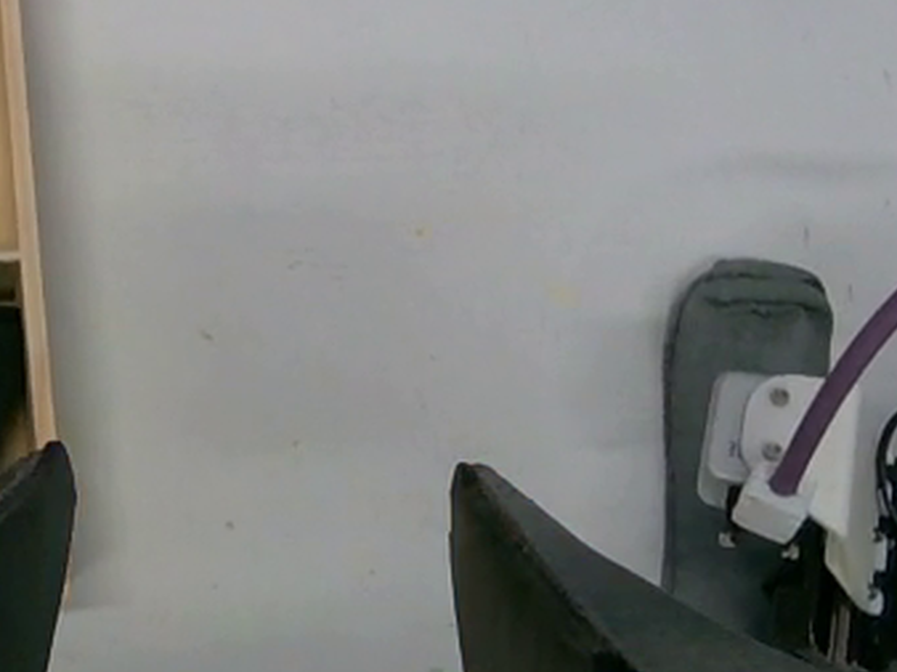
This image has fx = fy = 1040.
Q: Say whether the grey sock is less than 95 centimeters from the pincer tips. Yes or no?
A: yes
